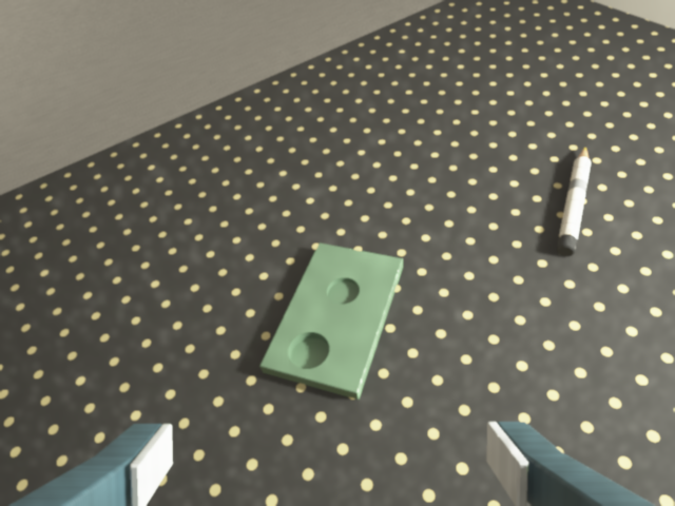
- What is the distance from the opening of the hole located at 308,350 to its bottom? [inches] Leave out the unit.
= 0.3
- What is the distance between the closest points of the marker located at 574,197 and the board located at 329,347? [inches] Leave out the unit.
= 4.7
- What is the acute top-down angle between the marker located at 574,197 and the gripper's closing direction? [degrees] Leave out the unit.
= 66
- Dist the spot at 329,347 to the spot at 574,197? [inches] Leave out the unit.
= 9.4
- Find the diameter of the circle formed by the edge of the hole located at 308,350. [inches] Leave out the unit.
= 1.2
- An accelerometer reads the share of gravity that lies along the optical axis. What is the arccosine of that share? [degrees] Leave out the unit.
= 41
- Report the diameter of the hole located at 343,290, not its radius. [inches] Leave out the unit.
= 1.0
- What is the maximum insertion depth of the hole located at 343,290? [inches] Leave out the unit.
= 0.2
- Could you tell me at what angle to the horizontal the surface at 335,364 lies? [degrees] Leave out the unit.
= 0
